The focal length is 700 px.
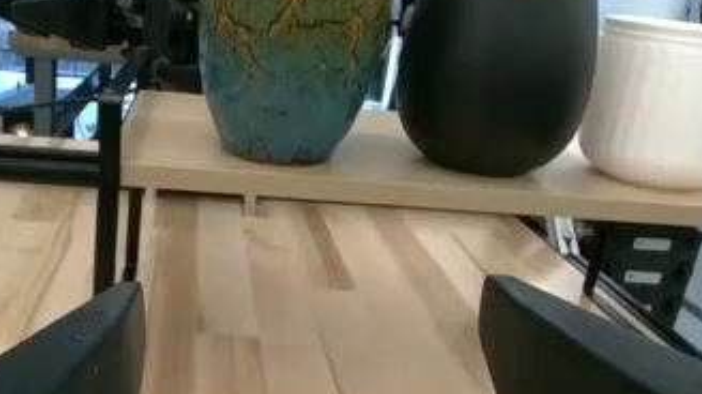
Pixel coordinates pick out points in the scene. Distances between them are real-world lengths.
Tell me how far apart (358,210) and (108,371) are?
706 mm

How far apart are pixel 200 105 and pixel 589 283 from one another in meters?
0.393

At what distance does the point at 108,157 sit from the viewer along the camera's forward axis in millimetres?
324

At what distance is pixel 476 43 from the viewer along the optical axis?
378 mm

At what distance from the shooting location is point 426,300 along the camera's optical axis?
590mm

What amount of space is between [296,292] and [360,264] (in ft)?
0.307

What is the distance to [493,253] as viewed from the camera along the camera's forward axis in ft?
2.358

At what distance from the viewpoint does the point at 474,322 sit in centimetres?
57.0

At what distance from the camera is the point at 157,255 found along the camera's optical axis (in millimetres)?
593

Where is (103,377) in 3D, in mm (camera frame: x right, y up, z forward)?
(-30, -22, 81)

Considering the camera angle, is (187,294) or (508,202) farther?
(187,294)

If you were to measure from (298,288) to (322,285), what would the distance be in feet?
0.074

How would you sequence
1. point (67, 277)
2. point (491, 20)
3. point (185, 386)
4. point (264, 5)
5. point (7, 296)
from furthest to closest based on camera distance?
1. point (67, 277)
2. point (7, 296)
3. point (185, 386)
4. point (491, 20)
5. point (264, 5)

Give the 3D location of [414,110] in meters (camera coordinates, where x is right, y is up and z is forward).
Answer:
(0.035, 0.050, 0.412)

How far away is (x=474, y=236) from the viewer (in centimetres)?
75.9

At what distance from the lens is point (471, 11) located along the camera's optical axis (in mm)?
376

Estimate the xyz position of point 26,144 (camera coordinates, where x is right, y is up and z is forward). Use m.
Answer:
(-0.386, 0.062, 0.778)

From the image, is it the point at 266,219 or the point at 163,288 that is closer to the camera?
the point at 163,288

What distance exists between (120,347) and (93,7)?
1.653 ft

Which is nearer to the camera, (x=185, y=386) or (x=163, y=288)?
(x=185, y=386)

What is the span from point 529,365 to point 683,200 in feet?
1.228

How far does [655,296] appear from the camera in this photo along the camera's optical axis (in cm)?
92.7

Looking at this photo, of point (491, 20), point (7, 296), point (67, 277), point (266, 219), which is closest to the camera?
point (491, 20)
